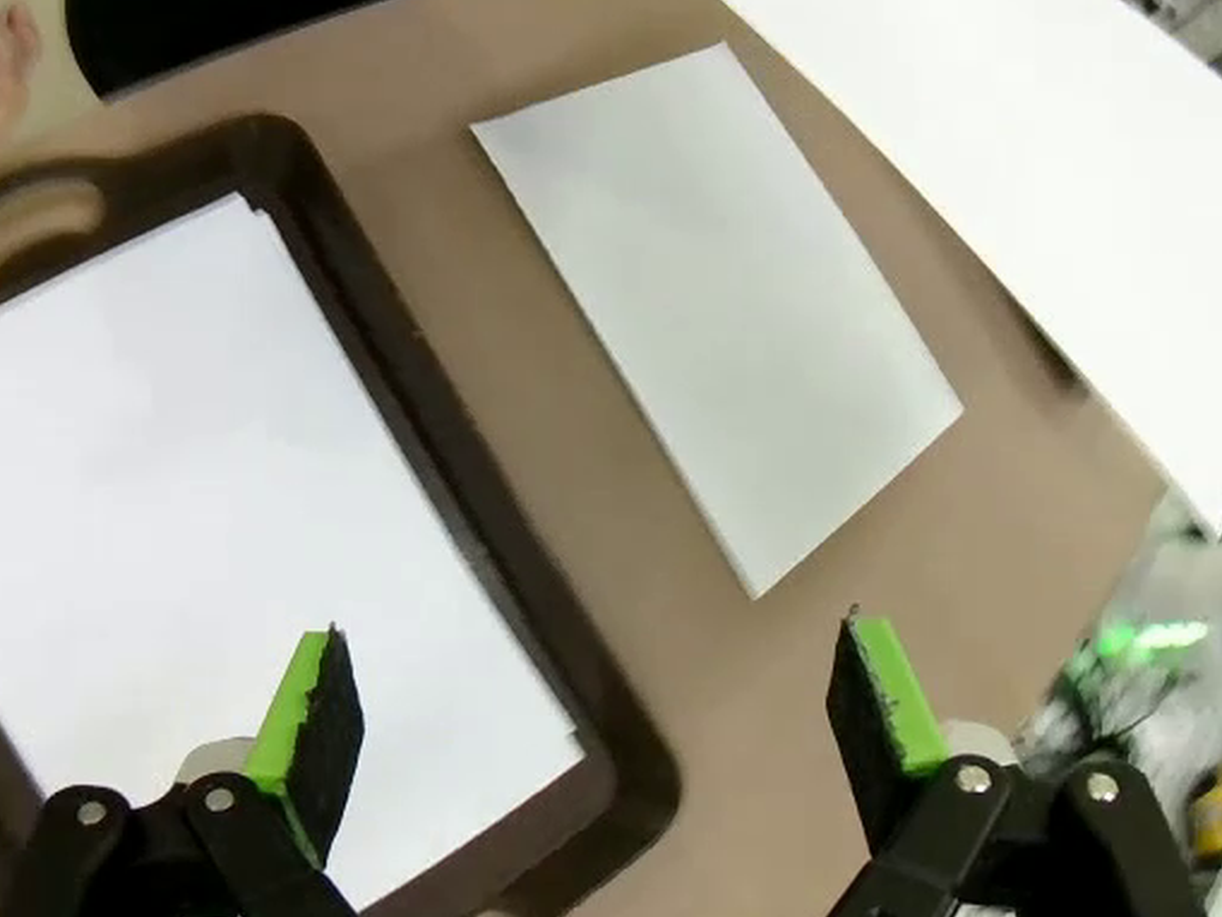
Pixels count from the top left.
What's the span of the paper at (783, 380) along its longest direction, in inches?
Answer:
11.5
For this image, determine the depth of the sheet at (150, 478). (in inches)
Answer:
13.3
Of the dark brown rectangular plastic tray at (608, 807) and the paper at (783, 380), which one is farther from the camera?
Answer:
paper
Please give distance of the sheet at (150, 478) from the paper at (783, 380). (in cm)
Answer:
33.8
